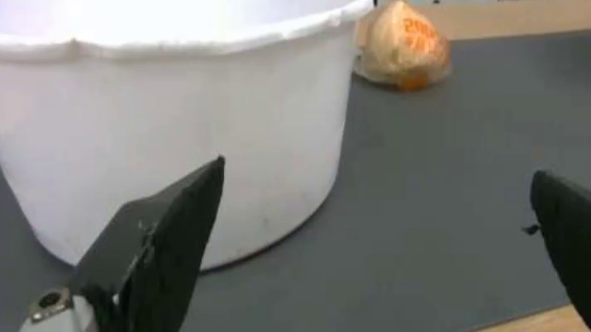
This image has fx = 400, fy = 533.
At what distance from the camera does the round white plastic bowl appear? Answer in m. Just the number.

0.141

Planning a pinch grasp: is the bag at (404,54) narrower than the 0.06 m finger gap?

Nope

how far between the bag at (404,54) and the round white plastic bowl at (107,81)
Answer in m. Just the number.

0.285

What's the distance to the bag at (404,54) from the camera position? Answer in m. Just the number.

0.380

